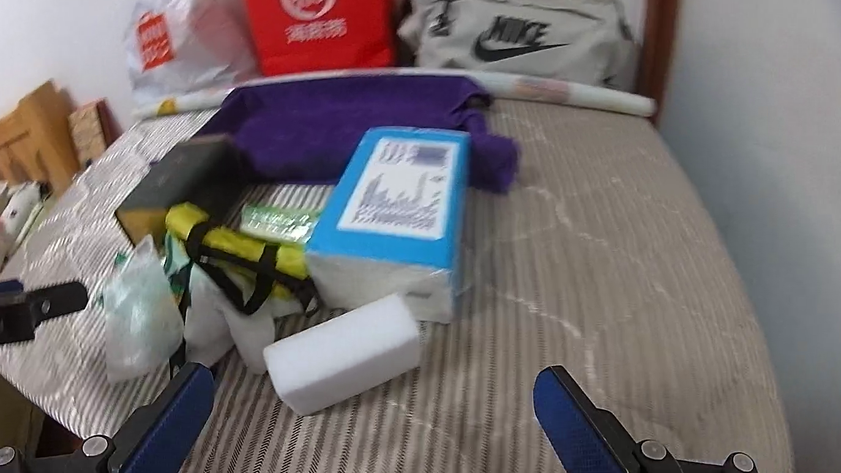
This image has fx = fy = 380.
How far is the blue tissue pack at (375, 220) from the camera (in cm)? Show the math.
Actual size ≈ 9.0 cm
Opposite edges: (321, 216), (461, 227)
Size in pixels = √((461 - 321)² + (227 - 216)²) = 140 px
Depth = focal length × actual size / size in pixels = 380 × 9.0 / 140 = 24.4 cm
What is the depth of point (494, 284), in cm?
26.7
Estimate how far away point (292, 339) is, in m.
0.190
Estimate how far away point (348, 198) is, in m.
0.252
